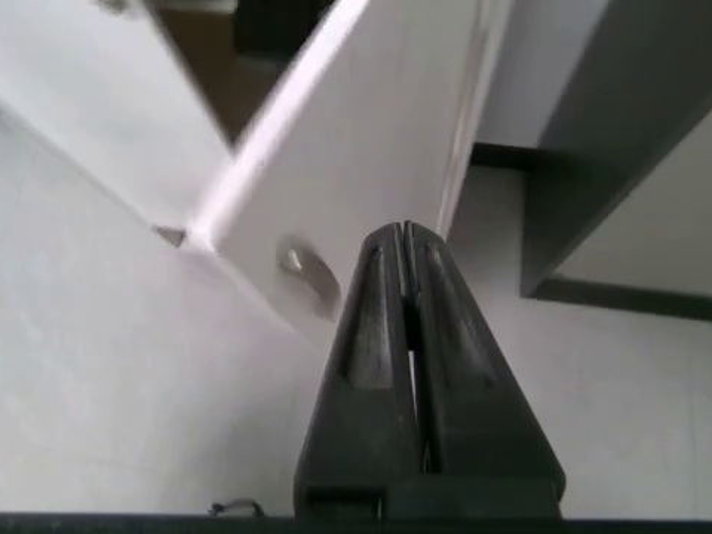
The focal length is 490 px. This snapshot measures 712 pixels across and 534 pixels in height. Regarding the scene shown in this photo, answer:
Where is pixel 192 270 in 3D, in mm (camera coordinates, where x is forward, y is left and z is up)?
(1206, 403, -9)

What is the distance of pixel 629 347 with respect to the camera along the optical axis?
3.391ft

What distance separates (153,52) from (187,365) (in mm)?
830

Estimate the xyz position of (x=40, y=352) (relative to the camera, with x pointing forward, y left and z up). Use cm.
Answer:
(117.8, 75.7, -20.5)

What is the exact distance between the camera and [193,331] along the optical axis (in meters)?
1.152

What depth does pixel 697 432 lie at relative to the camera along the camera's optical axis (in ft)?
3.160

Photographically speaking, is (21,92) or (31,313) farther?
(31,313)

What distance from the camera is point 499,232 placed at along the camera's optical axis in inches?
45.42

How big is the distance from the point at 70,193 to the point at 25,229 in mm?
147

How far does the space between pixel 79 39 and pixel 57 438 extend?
3.234 feet

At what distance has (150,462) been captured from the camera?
3.465ft

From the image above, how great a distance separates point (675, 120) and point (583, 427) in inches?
28.69

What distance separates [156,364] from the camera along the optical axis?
3.715 ft

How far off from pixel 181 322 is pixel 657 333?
108.0cm

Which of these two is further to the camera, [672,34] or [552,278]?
[552,278]

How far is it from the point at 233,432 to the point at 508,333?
639mm

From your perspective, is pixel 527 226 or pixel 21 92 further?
pixel 527 226

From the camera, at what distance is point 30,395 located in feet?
3.747

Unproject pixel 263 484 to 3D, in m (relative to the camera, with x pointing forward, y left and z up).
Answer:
(1.013, 0.193, -0.452)

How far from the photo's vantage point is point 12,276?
1.267 metres

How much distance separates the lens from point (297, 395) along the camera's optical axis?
107.2cm
